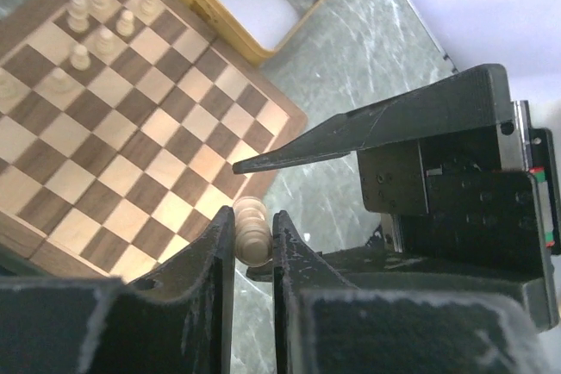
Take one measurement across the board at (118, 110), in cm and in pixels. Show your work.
Real size ≈ 28.5 cm
Opposite edges: (0, 242), (200, 20)
Size in pixels = √((200 − 0)² + (242 − 20)²) = 299 px
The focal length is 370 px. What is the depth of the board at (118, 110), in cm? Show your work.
Depth = focal length × real size / size in pixels = 370 × 28.5 / 299 = 35.3 cm
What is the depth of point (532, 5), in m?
0.565
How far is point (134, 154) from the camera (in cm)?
35.4
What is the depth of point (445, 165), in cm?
16.9
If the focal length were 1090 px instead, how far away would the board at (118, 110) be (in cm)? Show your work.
Depth = focal length × real size / size in pixels = 1090 × 28.5 / 299 = 103.9 cm
